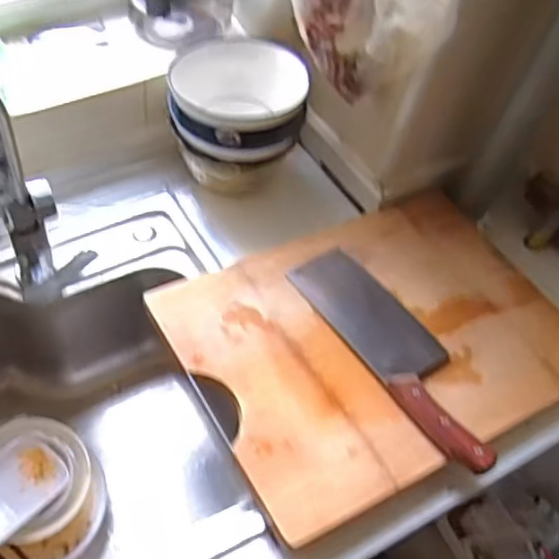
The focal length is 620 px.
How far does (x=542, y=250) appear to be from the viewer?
0.887 m

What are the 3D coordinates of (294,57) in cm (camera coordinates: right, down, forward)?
(1.3, -26.6, 78.9)

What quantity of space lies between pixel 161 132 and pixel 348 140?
9.98 inches

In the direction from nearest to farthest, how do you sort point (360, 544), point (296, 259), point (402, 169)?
1. point (360, 544)
2. point (296, 259)
3. point (402, 169)

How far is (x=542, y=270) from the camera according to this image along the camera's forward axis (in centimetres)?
88.0

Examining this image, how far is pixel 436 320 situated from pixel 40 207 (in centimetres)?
46.8

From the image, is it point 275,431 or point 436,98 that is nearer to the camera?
point 275,431

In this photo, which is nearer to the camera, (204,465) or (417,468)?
(417,468)

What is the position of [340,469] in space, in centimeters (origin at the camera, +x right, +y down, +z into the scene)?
(5.8, 18.9, 61.4)

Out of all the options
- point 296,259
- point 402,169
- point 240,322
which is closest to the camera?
point 240,322

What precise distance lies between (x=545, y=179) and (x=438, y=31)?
27.4cm

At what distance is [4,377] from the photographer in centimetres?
81.8

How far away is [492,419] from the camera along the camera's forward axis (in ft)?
2.266

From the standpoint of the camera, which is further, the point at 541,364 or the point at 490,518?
the point at 490,518

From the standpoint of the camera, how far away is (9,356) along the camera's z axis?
2.663 feet

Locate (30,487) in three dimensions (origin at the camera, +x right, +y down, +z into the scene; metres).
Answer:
(-0.297, 0.247, 0.693)

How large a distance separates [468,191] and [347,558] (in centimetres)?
52.3

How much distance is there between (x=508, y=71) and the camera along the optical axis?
0.760m

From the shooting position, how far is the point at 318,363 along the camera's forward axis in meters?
0.689

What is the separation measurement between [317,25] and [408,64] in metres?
0.108

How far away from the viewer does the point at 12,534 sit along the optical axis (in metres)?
0.657

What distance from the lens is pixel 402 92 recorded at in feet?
2.510

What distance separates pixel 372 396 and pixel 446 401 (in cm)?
8.6
